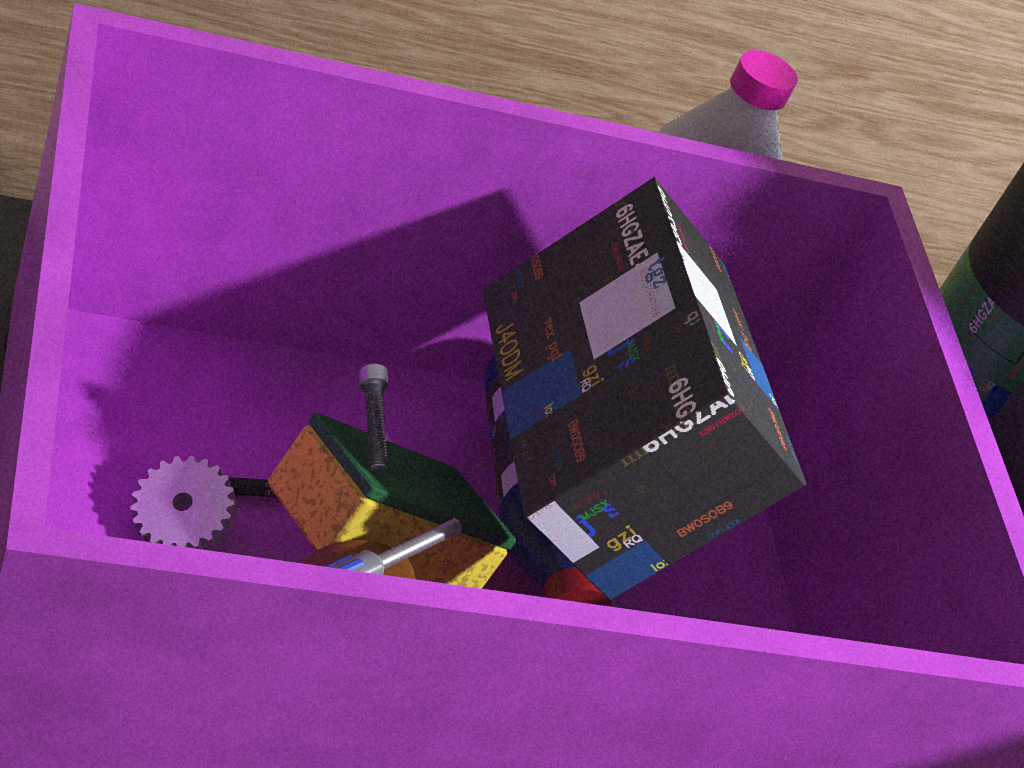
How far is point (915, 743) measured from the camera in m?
0.716

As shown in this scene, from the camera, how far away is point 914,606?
814 millimetres

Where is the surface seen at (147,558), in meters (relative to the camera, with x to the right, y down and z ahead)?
(-0.118, 0.056, 0.602)

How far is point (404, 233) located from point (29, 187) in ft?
1.802

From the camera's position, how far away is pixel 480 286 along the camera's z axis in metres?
0.919

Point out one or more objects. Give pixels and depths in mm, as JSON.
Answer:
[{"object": "sponge", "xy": [387, 502], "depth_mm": 774}, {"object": "box", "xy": [635, 393], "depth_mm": 746}]

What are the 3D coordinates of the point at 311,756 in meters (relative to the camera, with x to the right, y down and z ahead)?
(-0.073, 0.137, 0.685)

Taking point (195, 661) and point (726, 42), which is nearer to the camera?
point (195, 661)

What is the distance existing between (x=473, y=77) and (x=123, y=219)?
0.497m

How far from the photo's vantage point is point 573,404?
76.6 cm

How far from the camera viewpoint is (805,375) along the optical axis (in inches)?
37.53

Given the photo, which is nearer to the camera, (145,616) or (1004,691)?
(145,616)

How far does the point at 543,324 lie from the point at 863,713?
224mm

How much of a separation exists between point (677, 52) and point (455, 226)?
1.590 ft

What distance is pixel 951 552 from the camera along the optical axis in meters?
0.793

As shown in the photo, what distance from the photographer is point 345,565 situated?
0.731m

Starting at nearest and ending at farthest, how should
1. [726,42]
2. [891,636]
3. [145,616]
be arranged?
[145,616], [891,636], [726,42]

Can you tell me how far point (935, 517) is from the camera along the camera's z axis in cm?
81.0
